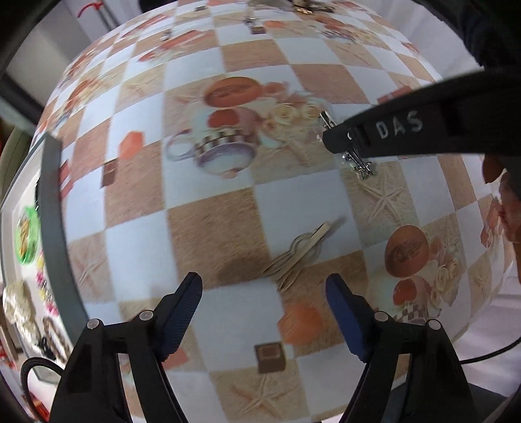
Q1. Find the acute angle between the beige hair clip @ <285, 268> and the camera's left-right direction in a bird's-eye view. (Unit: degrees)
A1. 43

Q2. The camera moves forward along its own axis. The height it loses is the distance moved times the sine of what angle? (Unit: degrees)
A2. 78

